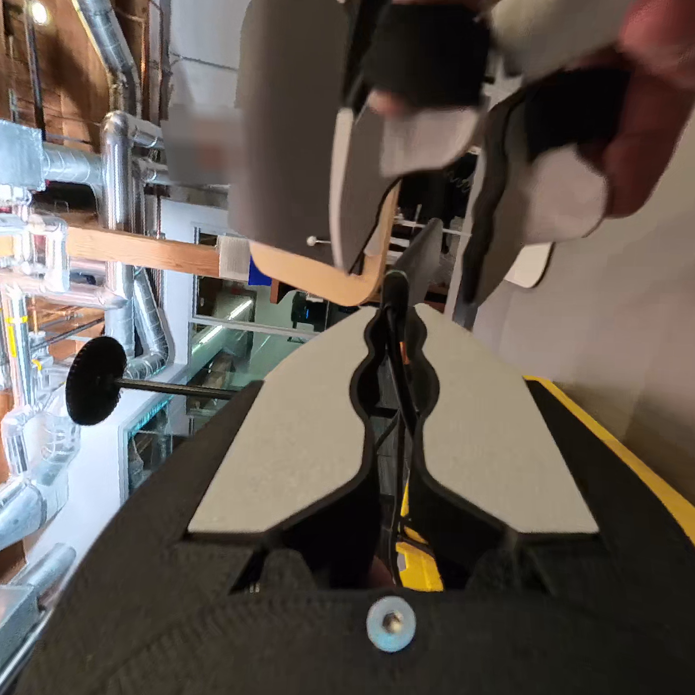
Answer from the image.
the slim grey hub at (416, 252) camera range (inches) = 5.5
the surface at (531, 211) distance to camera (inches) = 6.1
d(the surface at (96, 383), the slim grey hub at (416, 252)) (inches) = 83.5
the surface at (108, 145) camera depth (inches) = 115.3
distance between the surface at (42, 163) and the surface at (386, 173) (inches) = 118.9
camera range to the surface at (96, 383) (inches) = 76.6
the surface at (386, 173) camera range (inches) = 5.7
